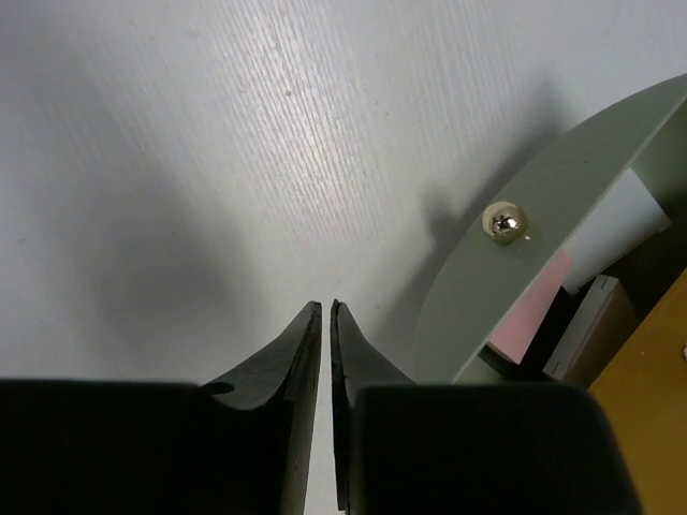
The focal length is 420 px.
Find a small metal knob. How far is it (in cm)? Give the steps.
Pixel: (505, 219)
Edge pixels: (495, 202), (514, 241)
Size in pixels = √((514 − 495)² + (241 − 202)²) = 43 px
Physical size ≈ 2.2 cm
Distance = focal length × physical size ÷ size in pixels = 420 × 2.2 ÷ 43 = 21.5 cm
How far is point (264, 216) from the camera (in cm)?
24.3
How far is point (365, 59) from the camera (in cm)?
23.4
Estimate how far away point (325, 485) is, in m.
0.066
